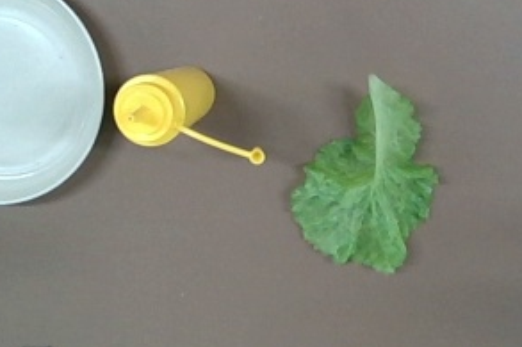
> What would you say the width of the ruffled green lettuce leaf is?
108 mm
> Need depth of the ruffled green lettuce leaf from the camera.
578 mm
